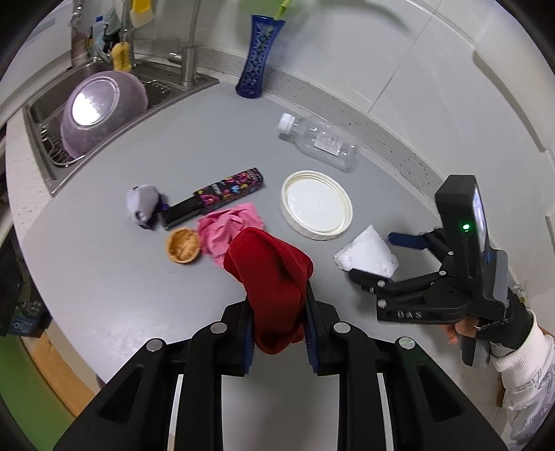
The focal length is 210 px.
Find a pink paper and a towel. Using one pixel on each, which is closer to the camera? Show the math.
Pink paper: at (218, 227), depth: about 17.3 cm
Towel: at (274, 271), depth: about 10.1 cm
Comparison: 10.1 < 17.3
Closer: towel
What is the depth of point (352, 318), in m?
0.220
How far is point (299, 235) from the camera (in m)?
0.249
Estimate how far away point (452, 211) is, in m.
0.107
